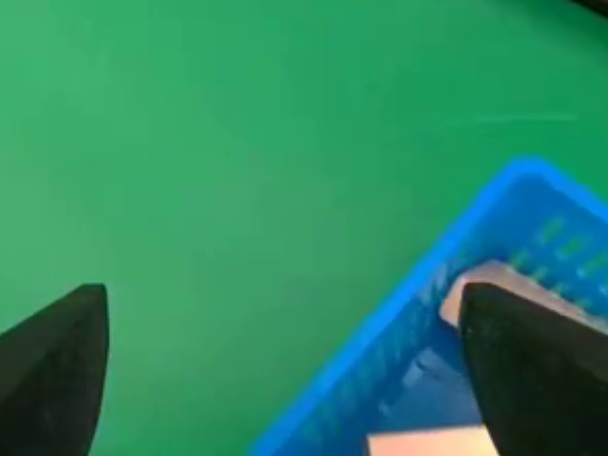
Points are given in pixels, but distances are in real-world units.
Could you work out the distance between pixel (588, 52) and pixel (569, 300)? -> 10.3 cm
How do pixel (541, 318) and pixel (11, 190) compare, which is closer to the camera? -> pixel (541, 318)
Next: pixel (493, 5) or the small blue basket at (437, 397), which is closer to the camera? -> the small blue basket at (437, 397)
If I'm looking through this camera, how far away is pixel (569, 300)? -> 19.7 cm
Say how far the small blue basket at (437, 397) is from pixel (541, 318). -> 12.3 cm
depth from camera for pixel (180, 93) -> 24.6 cm
In this picture, how far from the camera is pixel (588, 52)? -> 25.0 cm
Could you estimate how far pixel (594, 128) is from the camera? -> 24.1 cm
